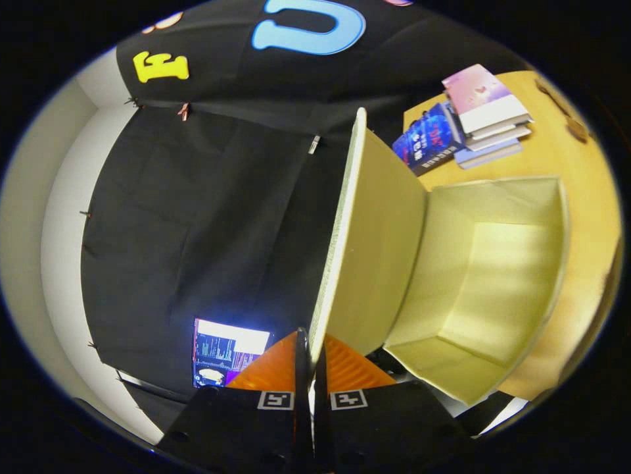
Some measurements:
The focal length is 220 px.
the depth at pixel column 240, row 150?
about 86.4 centimetres
What distance separates pixel column 463, row 174 from the camera?
about 38.8 centimetres
How far does pixel column 385, row 381 lie from the point of view of this shot?
about 7.3 centimetres
Please tell me the depth of pixel column 261, row 105 as seen from the camera.
about 77.3 centimetres
Find the depth of pixel column 171, row 253.
about 77.0 centimetres
the camera and pixel column 246, row 196 less than 70 centimetres apart?
no
From where this photo was taken, how far away is pixel column 212, row 94?
about 68.3 centimetres
